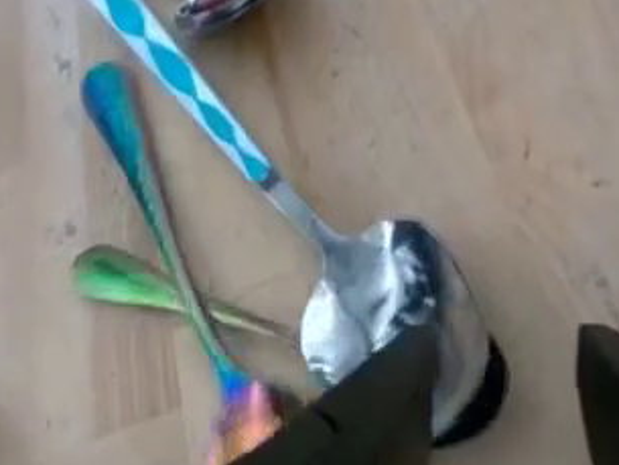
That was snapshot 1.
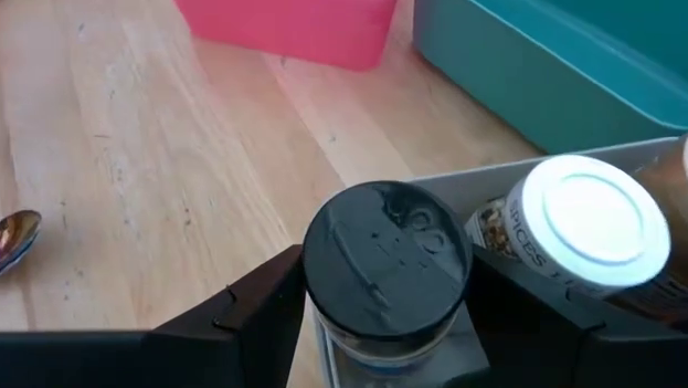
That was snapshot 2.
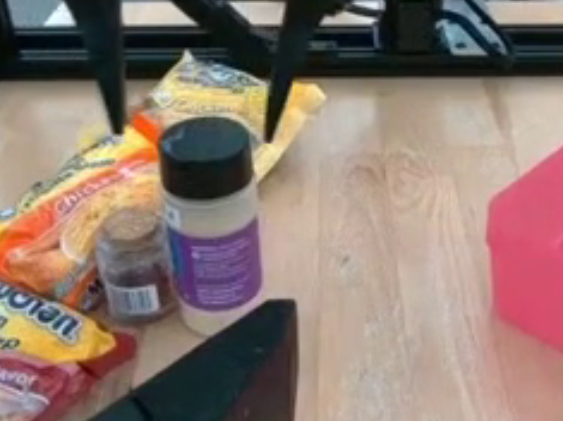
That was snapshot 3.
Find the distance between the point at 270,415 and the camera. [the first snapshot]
158 mm.

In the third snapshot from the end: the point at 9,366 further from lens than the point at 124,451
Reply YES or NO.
YES.

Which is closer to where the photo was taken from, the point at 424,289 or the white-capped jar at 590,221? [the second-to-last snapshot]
The point at 424,289.

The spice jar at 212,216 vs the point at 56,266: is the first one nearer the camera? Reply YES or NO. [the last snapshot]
YES.

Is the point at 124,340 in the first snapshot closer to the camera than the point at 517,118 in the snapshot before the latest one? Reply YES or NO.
YES.

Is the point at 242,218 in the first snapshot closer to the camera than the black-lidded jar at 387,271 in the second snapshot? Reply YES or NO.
NO.

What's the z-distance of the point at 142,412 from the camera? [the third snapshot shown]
72 mm.

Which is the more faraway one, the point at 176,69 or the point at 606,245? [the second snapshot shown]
The point at 176,69.

